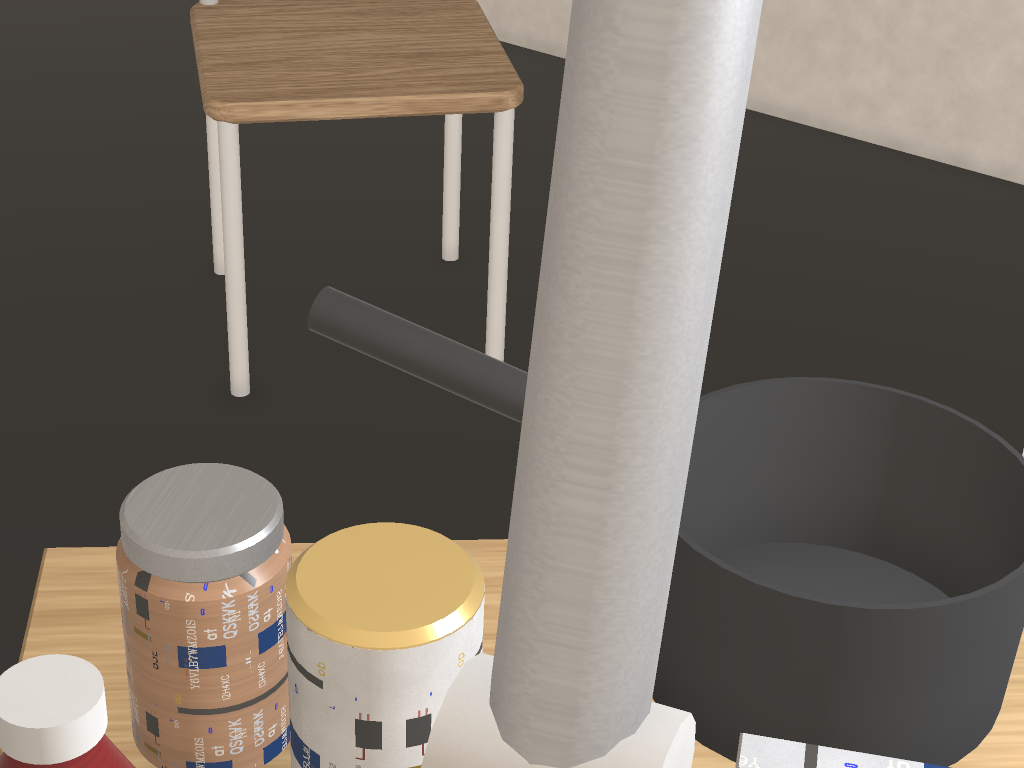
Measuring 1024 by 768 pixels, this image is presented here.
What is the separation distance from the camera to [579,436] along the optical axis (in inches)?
17.90

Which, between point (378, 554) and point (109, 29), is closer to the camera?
point (378, 554)

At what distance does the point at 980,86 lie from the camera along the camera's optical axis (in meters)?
3.31

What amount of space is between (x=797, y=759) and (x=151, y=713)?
30.2 centimetres

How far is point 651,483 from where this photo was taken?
0.46 meters

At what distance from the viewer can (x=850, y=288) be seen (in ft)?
9.74

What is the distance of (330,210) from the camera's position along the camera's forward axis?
3140 millimetres

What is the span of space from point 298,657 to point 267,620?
0.119 ft

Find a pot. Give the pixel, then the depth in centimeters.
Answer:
[814, 528], 86.1 centimeters

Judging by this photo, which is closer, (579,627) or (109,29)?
(579,627)

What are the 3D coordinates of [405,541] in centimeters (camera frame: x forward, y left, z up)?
(67.8, 4.1, -6.0)

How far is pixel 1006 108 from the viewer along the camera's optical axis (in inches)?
130.05

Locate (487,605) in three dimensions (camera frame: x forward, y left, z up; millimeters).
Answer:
(822, 11, -102)

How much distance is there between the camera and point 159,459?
2460 mm

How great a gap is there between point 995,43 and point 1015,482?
2.66 m

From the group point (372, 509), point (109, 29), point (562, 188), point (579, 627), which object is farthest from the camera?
point (109, 29)

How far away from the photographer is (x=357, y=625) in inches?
24.97

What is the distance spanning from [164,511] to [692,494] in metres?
0.26
